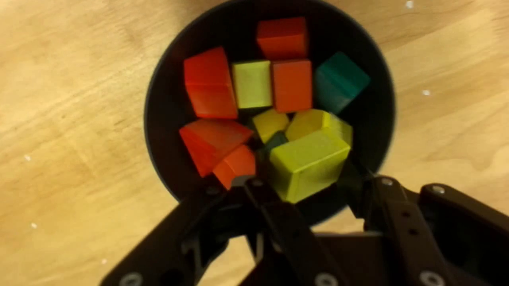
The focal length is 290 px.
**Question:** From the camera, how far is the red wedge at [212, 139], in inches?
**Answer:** About 8.6 in

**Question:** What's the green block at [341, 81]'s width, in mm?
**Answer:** About 37 mm

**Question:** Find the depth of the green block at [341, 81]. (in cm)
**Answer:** About 20.7 cm

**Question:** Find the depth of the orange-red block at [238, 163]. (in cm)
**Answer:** About 21.5 cm

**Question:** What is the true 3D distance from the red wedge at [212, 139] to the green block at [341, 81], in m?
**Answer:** About 0.103 m

